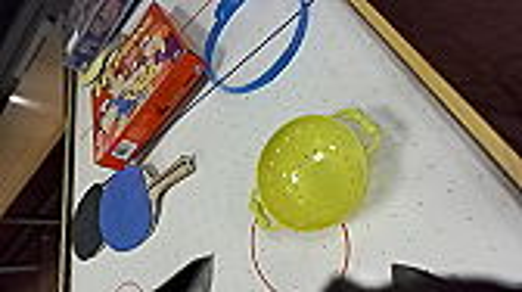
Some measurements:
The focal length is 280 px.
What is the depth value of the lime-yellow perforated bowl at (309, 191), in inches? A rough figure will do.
12 in
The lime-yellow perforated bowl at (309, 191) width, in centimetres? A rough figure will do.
11 cm
